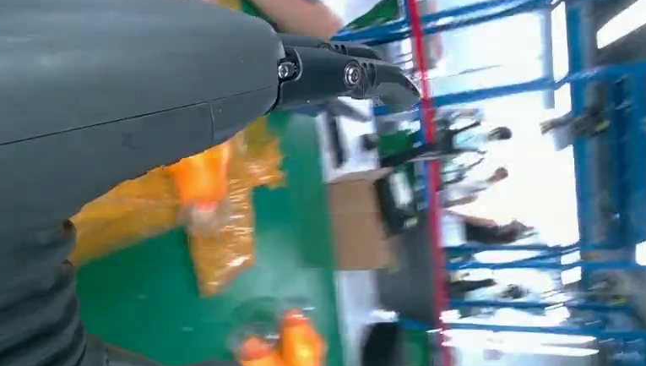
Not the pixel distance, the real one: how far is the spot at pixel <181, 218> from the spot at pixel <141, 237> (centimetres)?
4.9 cm
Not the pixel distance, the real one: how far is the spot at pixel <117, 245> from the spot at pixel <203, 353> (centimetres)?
17.3 cm
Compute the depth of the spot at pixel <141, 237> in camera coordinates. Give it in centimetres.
36.1 cm
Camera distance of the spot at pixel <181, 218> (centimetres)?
40.0 cm
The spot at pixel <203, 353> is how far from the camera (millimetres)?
423 mm
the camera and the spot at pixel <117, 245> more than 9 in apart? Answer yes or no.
yes
